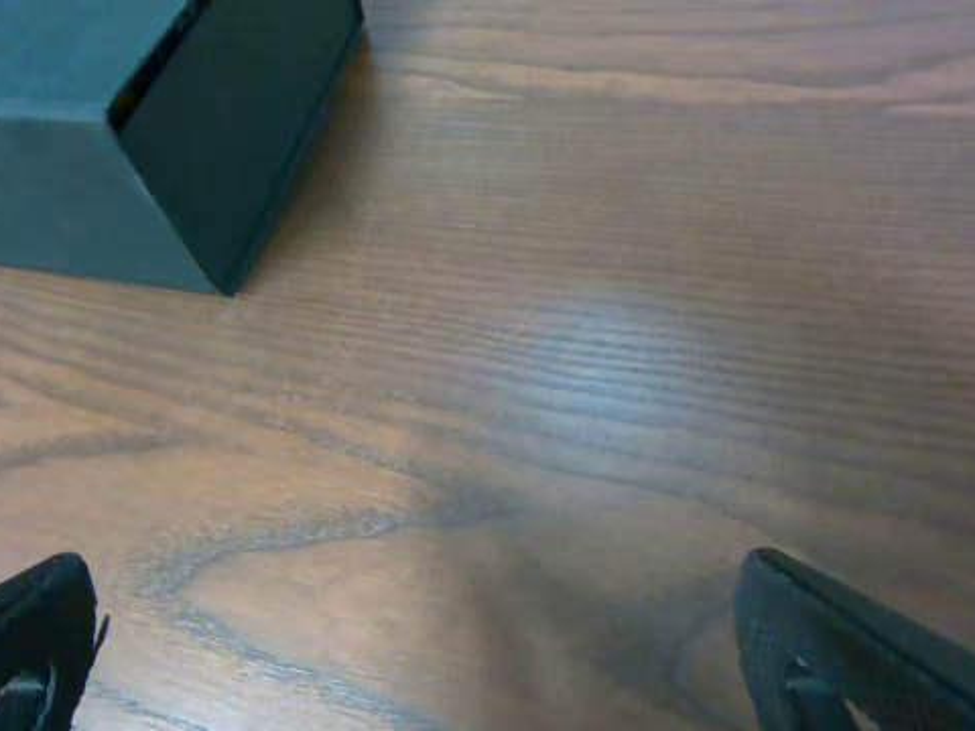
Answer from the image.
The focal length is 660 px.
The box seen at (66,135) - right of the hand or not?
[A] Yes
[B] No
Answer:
B
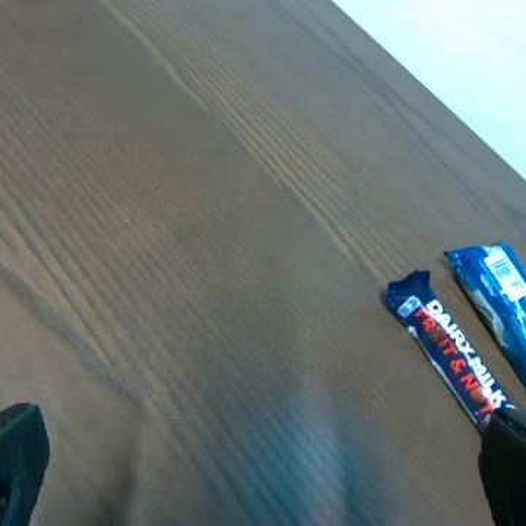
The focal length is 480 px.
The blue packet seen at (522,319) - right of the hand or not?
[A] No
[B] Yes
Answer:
B
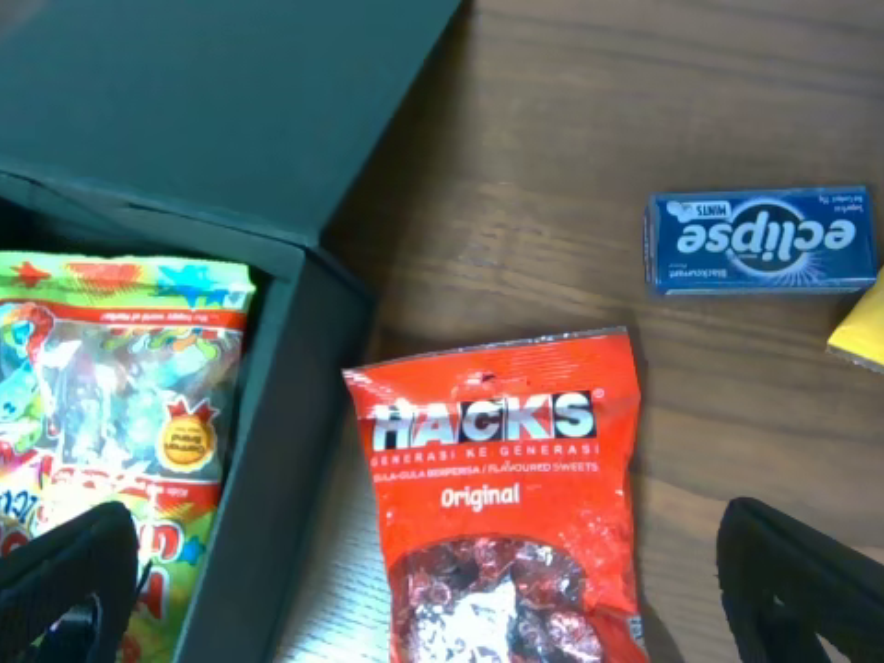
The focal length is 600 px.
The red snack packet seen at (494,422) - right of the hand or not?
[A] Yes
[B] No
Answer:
A
